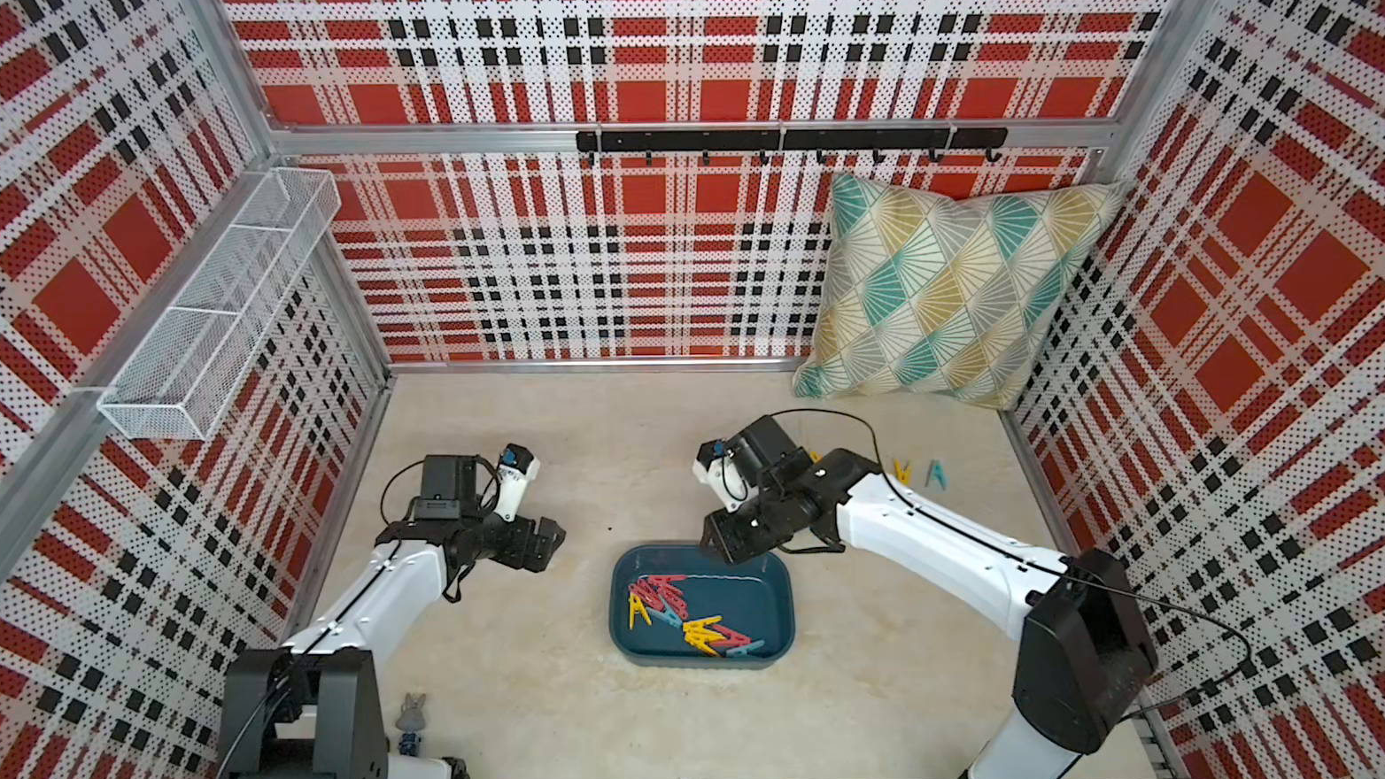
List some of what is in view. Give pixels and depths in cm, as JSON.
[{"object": "patterned green yellow pillow", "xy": [928, 297], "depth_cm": 96.5}, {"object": "yellow clothespin in tray", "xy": [699, 633], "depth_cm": 89.7}, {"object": "grey rabbit figurine", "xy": [411, 719], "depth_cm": 81.4}, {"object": "white wire mesh shelf", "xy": [183, 374], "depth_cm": 70.5}, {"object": "pink clothespin in tray", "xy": [657, 590], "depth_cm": 93.6}]
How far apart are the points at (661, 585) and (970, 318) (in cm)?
61.2
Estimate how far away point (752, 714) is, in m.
0.84
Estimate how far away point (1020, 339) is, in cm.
102.5
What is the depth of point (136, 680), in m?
0.70
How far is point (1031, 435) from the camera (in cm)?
118.5
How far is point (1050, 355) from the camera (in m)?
1.12
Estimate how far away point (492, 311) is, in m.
1.21
